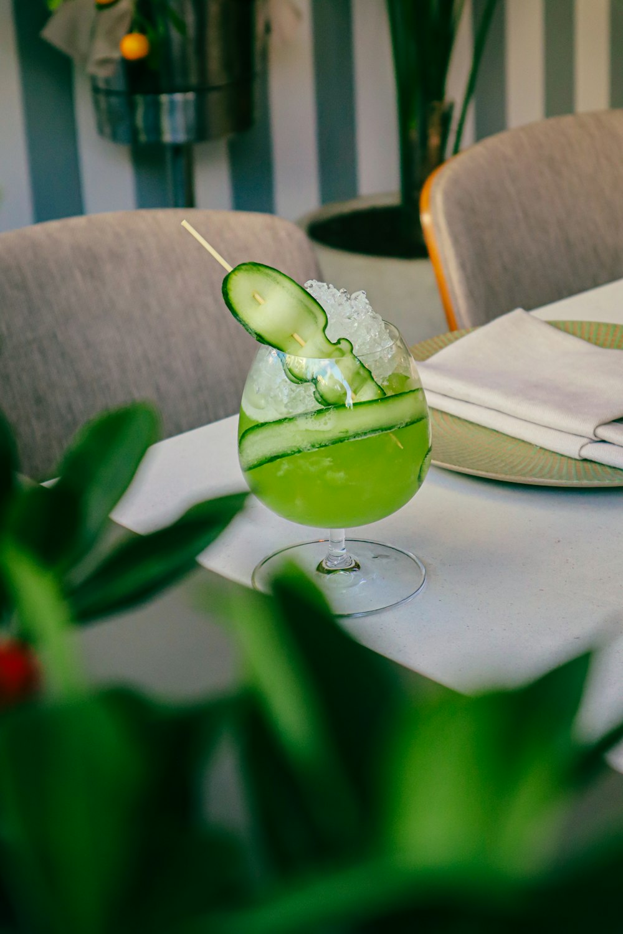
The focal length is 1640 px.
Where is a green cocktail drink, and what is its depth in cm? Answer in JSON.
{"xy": [346, 471], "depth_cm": 89.6}
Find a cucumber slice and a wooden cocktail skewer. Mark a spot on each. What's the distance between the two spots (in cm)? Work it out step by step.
Cucumber slice: pixel (329, 427), depth ≈ 88.4 cm
Wooden cocktail skewer: pixel (255, 293), depth ≈ 86.1 cm
Offset across the image ≈ 8.0 cm
Depth offset = 88.4 − 86.1 = 2.3 cm
Straight-line distance = √(offset across the image² + depth offset²) = √(8.0² + 2.3²) = 8.3 cm
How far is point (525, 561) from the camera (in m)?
0.959
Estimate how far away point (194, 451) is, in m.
1.146
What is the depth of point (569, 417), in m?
1.053
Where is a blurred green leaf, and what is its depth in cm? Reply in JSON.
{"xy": [310, 722], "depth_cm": 46.8}
